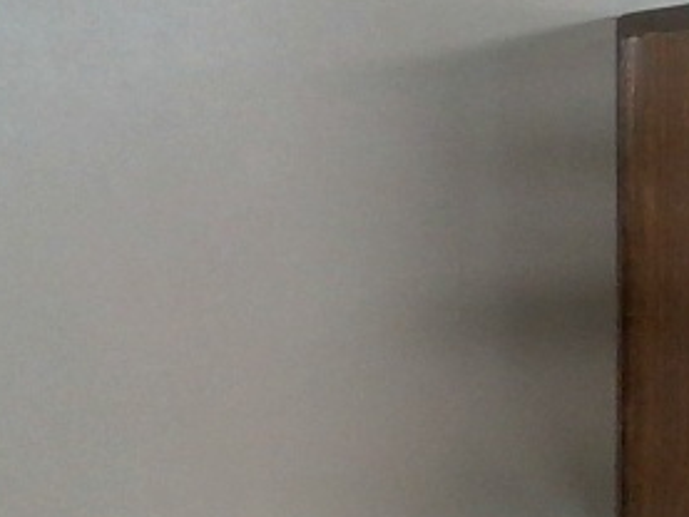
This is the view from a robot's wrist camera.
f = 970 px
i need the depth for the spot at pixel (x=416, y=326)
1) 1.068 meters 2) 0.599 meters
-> 2) 0.599 meters
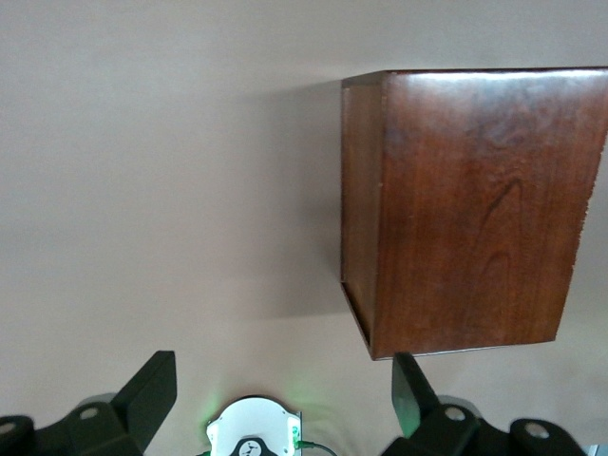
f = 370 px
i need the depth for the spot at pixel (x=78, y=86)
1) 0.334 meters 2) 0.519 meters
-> 2) 0.519 meters
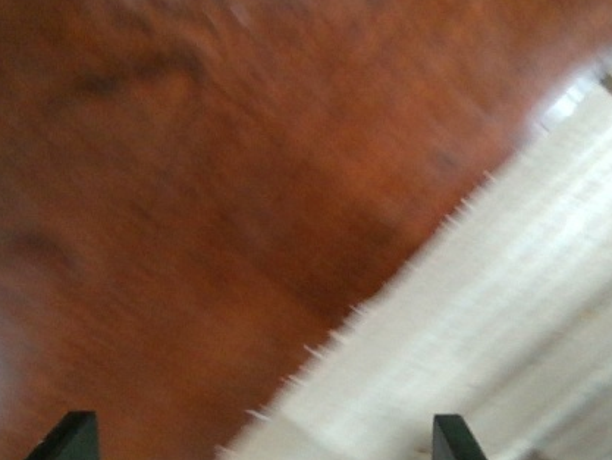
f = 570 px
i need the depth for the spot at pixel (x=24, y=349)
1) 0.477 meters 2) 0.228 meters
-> 2) 0.228 meters
